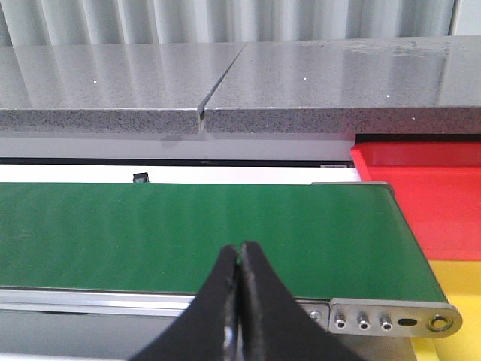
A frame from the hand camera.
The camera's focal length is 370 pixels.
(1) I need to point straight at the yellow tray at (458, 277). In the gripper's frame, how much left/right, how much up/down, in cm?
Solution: Move 18.9 cm to the right and 13.0 cm down.
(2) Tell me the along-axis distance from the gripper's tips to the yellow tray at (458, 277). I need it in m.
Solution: That'd be 0.177 m.
